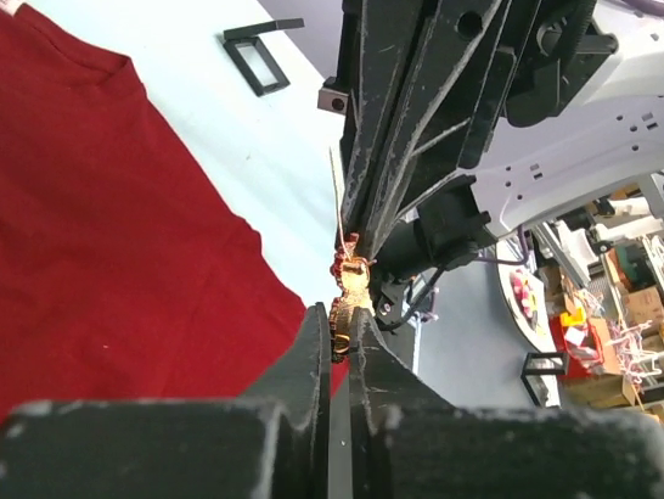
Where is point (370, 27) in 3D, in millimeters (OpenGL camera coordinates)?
(12, 69, -148)

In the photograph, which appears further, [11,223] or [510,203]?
[510,203]

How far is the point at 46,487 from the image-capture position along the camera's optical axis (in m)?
0.031

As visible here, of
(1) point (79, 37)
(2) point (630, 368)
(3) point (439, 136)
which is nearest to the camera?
(3) point (439, 136)

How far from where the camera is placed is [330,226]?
562mm

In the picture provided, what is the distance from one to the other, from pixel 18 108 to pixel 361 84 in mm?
282

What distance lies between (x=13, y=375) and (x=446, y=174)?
248 mm

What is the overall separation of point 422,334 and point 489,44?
487 mm

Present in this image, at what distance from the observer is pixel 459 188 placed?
1.702ft

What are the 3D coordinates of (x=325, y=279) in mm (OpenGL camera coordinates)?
(-7, -32, -510)

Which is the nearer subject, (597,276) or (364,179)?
(364,179)

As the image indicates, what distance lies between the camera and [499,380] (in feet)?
2.408

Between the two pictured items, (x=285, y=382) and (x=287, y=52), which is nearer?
(x=285, y=382)

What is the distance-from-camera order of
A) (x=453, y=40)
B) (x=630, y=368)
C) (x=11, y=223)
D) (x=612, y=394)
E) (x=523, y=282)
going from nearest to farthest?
(x=453, y=40)
(x=11, y=223)
(x=523, y=282)
(x=612, y=394)
(x=630, y=368)

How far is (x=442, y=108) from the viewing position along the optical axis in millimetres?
185

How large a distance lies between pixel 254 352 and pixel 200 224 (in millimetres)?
116

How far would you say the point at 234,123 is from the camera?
1.656 ft

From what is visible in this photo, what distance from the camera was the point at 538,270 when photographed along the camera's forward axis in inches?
46.14

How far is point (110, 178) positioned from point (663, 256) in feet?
16.042

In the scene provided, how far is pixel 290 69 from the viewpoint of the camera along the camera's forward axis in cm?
64.8

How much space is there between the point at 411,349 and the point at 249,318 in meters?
0.246

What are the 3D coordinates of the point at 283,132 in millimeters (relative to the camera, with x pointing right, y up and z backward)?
(-57, 140, -572)

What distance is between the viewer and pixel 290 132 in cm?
58.1
